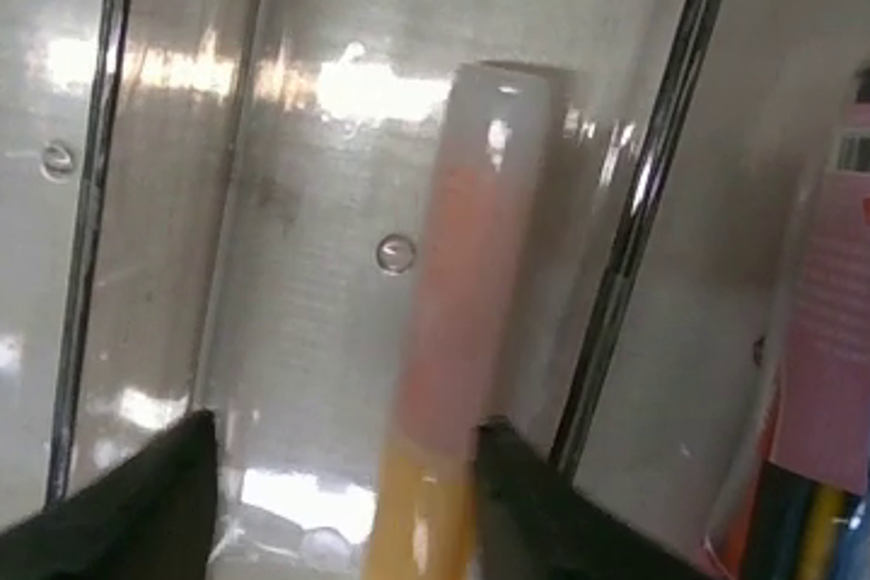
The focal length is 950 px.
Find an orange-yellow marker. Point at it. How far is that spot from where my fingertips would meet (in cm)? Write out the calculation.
Where the fingertips would meet: at (344, 436), depth: about 14.9 cm
Orange-yellow marker: at (496, 126), depth: about 16.0 cm
Ahead = object depth - fingertip depth = 16.0 - 14.9 = 1.1 cm
Right of the fingertips: about 2.5 cm
Down from the fingertips: about -5.1 cm
Total distance = sqrt(ahead^2 + right^2 + down^2) = sqrt(1.1^2 + 2.5^2 + (-5.1)^2) = 5.8 cm
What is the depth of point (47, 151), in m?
0.210
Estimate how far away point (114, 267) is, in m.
0.214
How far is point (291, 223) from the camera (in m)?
0.203
